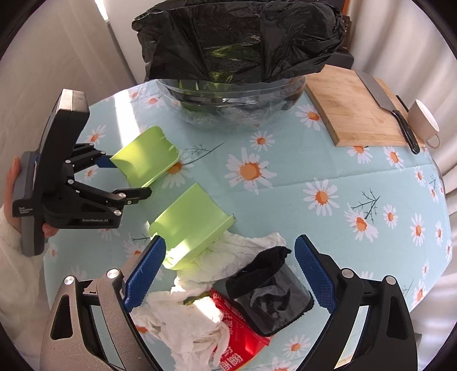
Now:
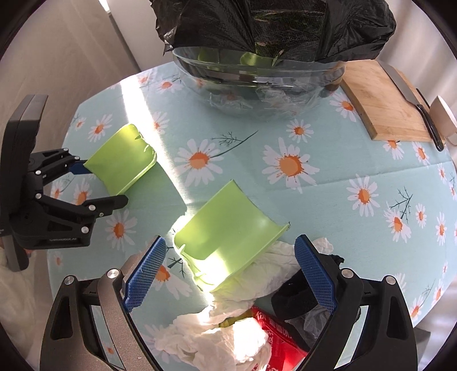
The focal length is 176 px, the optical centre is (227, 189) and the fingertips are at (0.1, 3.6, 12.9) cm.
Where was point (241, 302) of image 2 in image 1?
[200, 283]
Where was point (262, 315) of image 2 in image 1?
[217, 295]
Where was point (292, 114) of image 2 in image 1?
[255, 126]
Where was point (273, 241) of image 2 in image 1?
[220, 228]
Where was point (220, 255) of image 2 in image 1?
[185, 243]
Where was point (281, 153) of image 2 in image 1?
[242, 160]
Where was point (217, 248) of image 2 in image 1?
[185, 238]
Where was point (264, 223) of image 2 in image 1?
[223, 218]
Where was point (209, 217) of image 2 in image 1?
[177, 213]
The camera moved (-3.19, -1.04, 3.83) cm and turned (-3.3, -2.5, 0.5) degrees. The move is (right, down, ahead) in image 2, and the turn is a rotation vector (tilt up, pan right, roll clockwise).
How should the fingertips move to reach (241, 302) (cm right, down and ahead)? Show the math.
Match in image 1: (200, 283)
Lens distortion: too large to triangulate
Estimated depth ≈ 13.2 cm
Right of the camera ≈ 1.2 cm
Down from the camera ≈ 10.0 cm
Offset = (right, down, depth) - fingertips = (1.2, 10.0, 13.2) - (0.1, 3.6, 12.9) = (1.1, 6.4, 0.3) cm
Between the fingers? no
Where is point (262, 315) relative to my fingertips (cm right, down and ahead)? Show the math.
Match in image 1: (217, 295)
Lens distortion: too large to triangulate
Estimated depth ≈ 12.0 cm
Right of the camera ≈ 3.0 cm
Down from the camera ≈ 10.7 cm
Offset = (right, down, depth) - fingertips = (3.0, 10.7, 12.0) - (0.1, 3.6, 12.9) = (2.9, 7.1, -0.9) cm
Between the fingers? no
